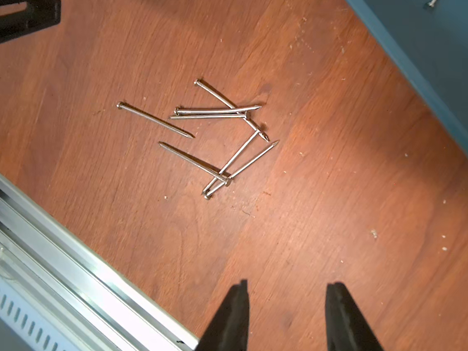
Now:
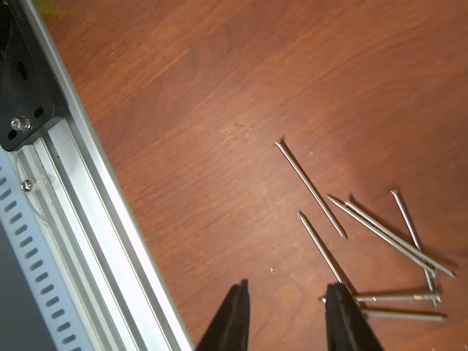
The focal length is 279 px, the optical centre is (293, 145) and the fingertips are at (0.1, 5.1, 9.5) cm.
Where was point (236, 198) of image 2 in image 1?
[120, 163]
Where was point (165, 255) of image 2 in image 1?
[100, 242]
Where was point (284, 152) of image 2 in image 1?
[129, 109]
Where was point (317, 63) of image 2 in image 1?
[117, 38]
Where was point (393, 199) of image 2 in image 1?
[202, 89]
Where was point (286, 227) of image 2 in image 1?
[157, 159]
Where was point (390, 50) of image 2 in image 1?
out of view
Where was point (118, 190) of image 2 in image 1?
[51, 219]
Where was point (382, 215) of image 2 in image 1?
[203, 105]
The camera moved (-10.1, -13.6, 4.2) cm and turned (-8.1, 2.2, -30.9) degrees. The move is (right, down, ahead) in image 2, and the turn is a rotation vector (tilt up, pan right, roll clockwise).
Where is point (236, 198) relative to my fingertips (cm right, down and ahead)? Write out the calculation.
Same point in image 1: (120, 163)
Lens distortion: small
With the camera's turn undone = (120, 163) rotated by (8.1, -2.2, 30.9) degrees = (128, 26)
Parallax in y = 26 - 198 = -172 px
Pixels from centre = 26 - 145 = -119 px
Depth = (focal length × move down - pixels from centre × move ahead) / parallax = (279 × (-13.6) - (-119) × 4.2) / (-172) = (-3794.4 - (-499.8)) / (-172) = -3294.6 / (-172) = 19.2 cm
Right of the camera ≈ -3.8 cm
Down from the camera ≈ 3.4 cm
From the fingertips = (right, down, depth) - fingertips = (-3.8, 3.4, 19.2) - (0.1, 5.1, 9.5) = (-3.9, -1.7, 9.7) cm
Would the fingertips close on that exact spot? no
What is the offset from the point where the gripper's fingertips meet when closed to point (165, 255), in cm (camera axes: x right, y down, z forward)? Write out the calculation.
Same point in image 1: (100, 242)
Lens distortion: small
With the camera's turn undone = (100, 242) rotated by (8.1, -2.2, 30.9) degrees = (74, 88)
Parallax in y = 88 - 255 = -167 px
Pixels from centre = 88 - 145 = -57 px
Depth = (focal length × move down - pixels from centre × move ahead) / parallax = (279 × (-13.6) - (-57) × 4.2) / (-167) = (-3794.4 - (-239.4)) / (-167) = -3555 / (-167) = 21.3 cm
Right of the camera ≈ -9.7 cm
Down from the camera ≈ 7.9 cm
From the fingertips = (right, down, depth) - fingertips = (-9.7, 7.9, 21.3) - (0.1, 5.1, 9.5) = (-9.8, 2.8, 11.8) cm
Would the fingertips close on that exact spot? no
